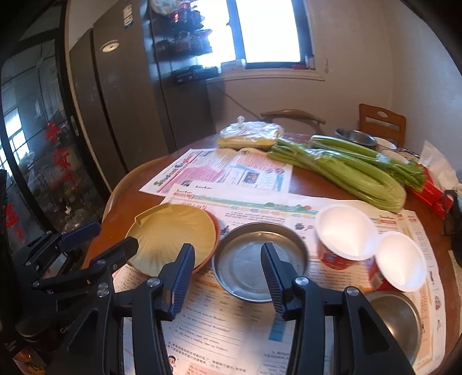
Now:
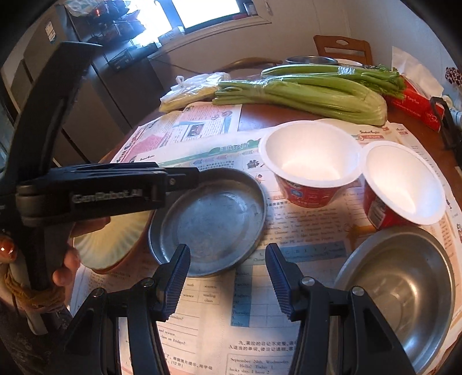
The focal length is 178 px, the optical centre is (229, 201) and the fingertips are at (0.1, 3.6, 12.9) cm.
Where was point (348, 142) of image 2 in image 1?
[371, 229]
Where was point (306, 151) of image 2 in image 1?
[340, 228]
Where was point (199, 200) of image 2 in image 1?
[255, 244]
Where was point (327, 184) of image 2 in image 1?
[349, 257]
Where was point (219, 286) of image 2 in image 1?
[264, 311]
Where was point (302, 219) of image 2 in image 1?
[328, 276]
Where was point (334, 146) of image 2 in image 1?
[360, 229]
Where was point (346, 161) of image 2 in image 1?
[365, 243]
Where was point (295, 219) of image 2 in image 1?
[323, 275]
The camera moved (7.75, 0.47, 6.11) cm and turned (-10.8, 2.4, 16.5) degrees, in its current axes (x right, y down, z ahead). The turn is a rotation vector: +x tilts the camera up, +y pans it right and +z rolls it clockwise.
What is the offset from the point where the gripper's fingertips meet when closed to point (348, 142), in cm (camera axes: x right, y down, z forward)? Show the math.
Match in image 1: (371, 229)
Lens distortion: too large to triangulate
Depth by eye ≈ 15.0 cm
Right of the camera ≈ 12.8 cm
Down from the camera ≈ -6.4 cm
From the fingertips = (right, down, depth) - fingertips = (12.8, -6.4, 15.0) - (0.1, 3.6, 12.9) = (12.7, -10.0, 2.1) cm
Between the fingers? no
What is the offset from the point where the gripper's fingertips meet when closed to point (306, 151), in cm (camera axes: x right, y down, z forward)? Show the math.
Match in image 1: (340, 228)
Lens distortion: too large to triangulate
Depth by eye ≈ 19.7 cm
Right of the camera ≈ 9.5 cm
Down from the camera ≈ -6.2 cm
From the fingertips = (right, down, depth) - fingertips = (9.5, -6.2, 19.7) - (0.1, 3.6, 12.9) = (9.4, -9.8, 6.8) cm
Between the fingers? no
